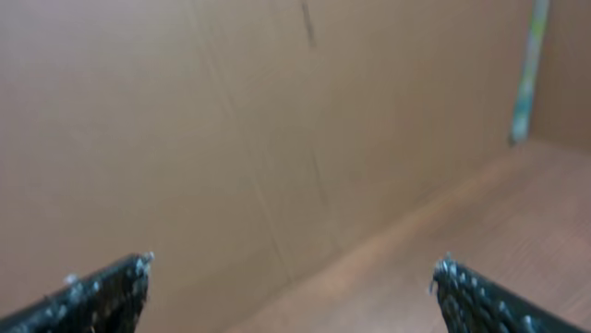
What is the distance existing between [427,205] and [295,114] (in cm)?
50.0

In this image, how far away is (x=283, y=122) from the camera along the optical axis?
57.7 cm

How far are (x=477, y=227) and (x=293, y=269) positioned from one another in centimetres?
47.1

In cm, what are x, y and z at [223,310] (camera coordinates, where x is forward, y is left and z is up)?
(67.4, 16.4, -32.3)

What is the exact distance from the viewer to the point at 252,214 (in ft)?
2.028

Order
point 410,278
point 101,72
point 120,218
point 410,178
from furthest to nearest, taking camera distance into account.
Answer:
point 410,178 → point 410,278 → point 120,218 → point 101,72

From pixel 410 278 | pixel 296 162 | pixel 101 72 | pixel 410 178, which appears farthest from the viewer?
pixel 410 178

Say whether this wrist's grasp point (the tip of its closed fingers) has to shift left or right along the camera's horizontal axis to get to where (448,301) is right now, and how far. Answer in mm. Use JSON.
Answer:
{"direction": "right", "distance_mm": 47}

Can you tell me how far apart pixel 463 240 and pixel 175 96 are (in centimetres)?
70.6

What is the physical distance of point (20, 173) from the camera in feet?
1.372

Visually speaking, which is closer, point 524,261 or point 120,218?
point 120,218

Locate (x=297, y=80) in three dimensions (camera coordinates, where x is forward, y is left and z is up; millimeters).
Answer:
(558, -2, 161)

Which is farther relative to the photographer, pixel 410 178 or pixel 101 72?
pixel 410 178

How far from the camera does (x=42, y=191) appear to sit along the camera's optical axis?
438 mm

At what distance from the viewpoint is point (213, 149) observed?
532mm

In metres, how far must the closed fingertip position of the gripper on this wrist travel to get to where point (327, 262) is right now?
0.713

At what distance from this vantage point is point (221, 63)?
1.595 ft

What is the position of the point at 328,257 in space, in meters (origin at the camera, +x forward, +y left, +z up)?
(0.771, -0.081, -0.232)

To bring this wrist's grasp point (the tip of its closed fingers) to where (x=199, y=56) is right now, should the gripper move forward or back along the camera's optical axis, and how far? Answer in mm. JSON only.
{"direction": "forward", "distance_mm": 373}

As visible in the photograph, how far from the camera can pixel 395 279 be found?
2.238 ft

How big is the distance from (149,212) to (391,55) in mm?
568

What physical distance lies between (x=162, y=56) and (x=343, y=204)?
49.7cm

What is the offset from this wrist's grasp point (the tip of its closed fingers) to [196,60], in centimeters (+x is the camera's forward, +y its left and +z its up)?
(37.2, 15.6, 20.0)

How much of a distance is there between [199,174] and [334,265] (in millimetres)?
422

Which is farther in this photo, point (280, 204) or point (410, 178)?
point (410, 178)

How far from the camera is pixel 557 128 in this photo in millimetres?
882

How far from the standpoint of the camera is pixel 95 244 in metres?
0.498
